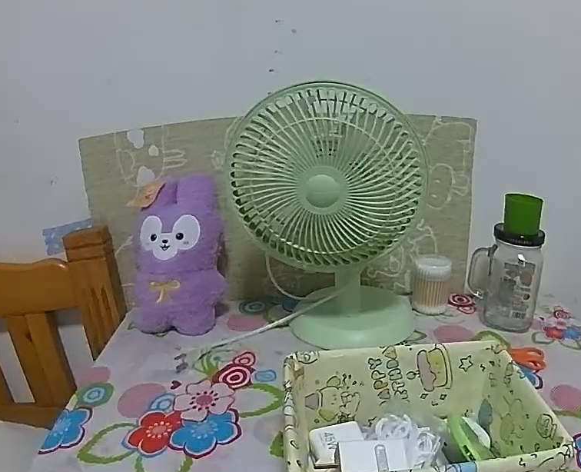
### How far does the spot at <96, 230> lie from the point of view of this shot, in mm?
The depth is 683 millimetres.

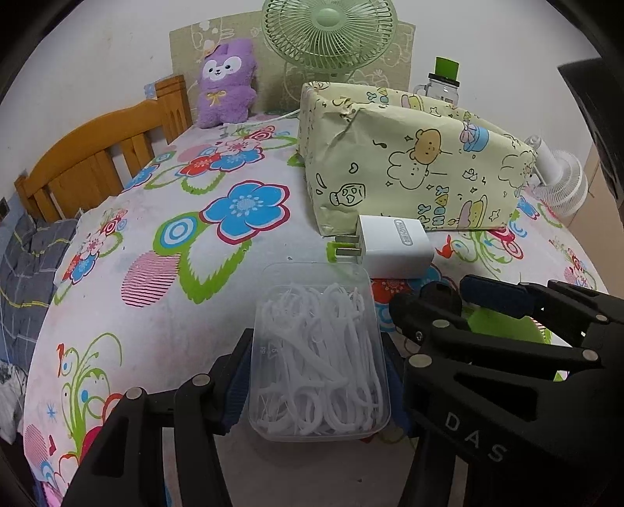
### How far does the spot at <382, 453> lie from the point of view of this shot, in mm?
The depth is 86 millimetres.

